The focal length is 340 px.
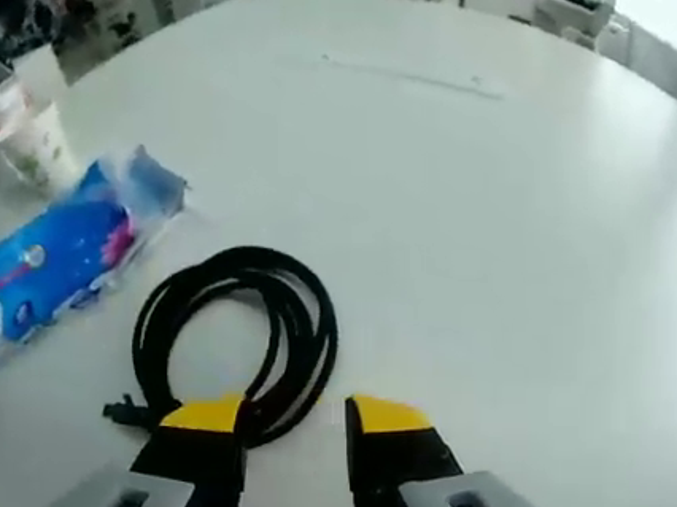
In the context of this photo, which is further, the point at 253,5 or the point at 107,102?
the point at 253,5

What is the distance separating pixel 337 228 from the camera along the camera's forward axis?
21.5cm

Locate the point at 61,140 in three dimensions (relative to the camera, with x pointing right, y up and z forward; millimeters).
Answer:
(-260, 107, 226)

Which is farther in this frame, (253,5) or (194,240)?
(253,5)

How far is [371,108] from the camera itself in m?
0.308

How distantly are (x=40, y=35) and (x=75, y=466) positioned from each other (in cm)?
501.2

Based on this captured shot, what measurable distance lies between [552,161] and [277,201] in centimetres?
25.7

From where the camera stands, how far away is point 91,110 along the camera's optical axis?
0.350 meters

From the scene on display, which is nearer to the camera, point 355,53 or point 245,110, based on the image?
point 245,110

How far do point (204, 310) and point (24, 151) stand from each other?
0.238 metres

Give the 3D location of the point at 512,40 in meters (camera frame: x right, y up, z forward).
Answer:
(0.373, 0.417, 0.516)

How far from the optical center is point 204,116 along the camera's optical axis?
30.6 centimetres

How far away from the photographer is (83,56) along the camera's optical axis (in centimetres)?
262.1

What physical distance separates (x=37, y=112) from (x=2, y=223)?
12.6 cm

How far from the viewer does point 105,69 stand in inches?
18.47

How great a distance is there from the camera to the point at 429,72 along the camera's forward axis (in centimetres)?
37.0

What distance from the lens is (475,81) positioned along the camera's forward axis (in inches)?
14.26

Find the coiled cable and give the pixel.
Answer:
(237,339)
